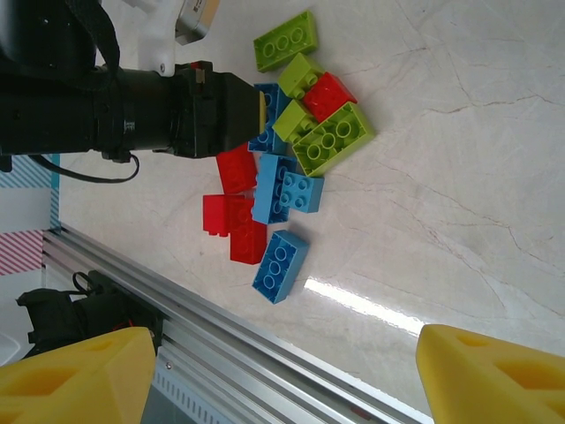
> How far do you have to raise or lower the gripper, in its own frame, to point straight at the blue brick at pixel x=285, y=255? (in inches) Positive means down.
4.1
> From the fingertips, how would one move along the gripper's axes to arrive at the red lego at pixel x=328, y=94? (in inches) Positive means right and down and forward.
1.5, -1.3, 9.1
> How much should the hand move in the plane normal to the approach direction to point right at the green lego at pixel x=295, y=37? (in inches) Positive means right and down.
0.5, -3.0
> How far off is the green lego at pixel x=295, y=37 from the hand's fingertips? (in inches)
11.6
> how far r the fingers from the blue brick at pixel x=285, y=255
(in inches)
9.0
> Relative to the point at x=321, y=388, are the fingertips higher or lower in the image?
higher
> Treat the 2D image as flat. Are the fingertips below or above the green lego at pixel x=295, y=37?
below
